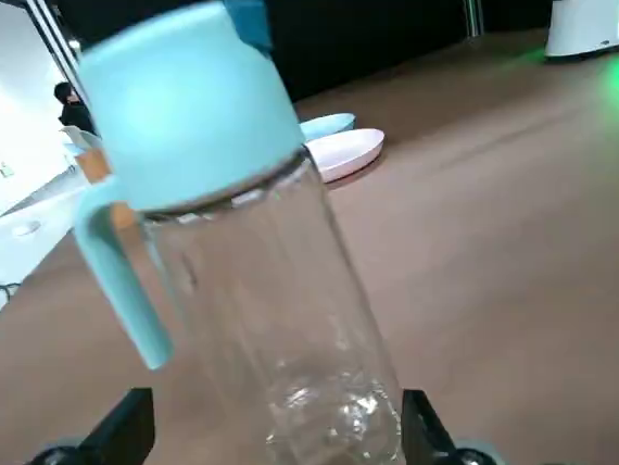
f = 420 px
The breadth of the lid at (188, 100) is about 58mm.
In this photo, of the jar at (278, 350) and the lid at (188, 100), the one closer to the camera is the lid.
